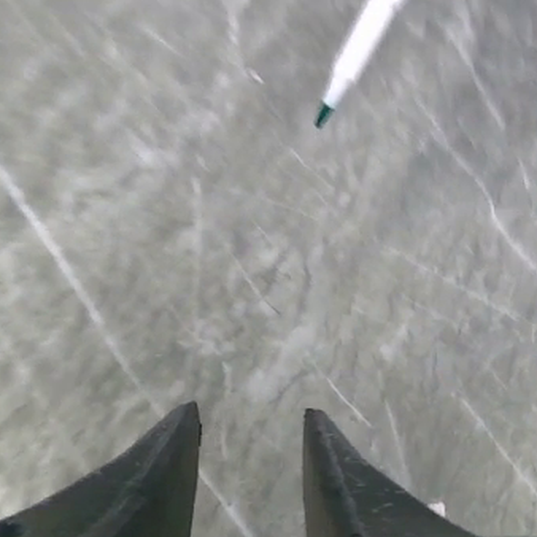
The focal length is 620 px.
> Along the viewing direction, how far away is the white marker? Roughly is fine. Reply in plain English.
The white marker has a depth from the camera of 159mm.
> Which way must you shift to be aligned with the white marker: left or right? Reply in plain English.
To bring the tool in line with the white marker, nudge it right.
